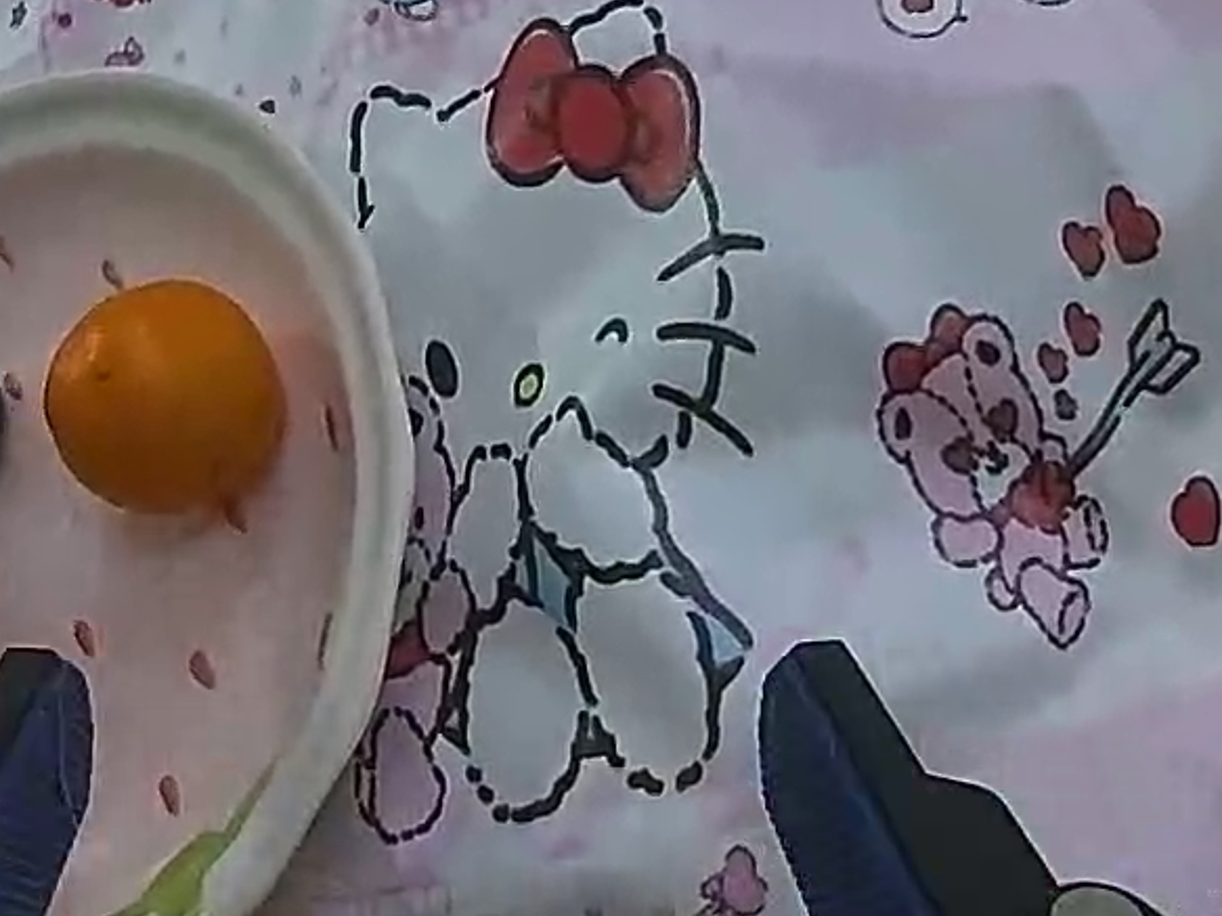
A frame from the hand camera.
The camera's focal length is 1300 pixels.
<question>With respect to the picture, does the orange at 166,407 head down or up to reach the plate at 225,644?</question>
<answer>down</answer>
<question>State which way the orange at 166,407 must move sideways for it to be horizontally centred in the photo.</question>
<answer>right</answer>
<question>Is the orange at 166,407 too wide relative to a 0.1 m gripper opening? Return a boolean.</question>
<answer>false</answer>
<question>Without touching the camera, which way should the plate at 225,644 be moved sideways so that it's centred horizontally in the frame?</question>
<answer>right</answer>
